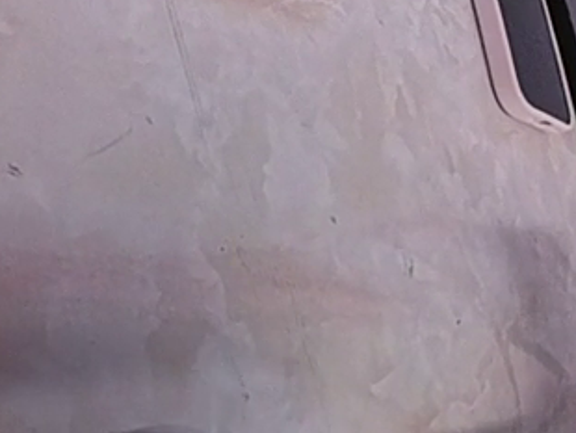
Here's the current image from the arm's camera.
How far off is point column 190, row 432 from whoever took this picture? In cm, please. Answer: 12.9 cm
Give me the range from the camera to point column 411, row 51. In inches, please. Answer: 9.3 in
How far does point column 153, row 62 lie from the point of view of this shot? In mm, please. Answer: 145 mm
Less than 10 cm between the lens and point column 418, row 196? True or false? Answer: False
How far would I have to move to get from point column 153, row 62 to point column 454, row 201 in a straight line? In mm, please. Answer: 128 mm
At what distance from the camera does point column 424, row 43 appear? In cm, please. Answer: 24.5 cm
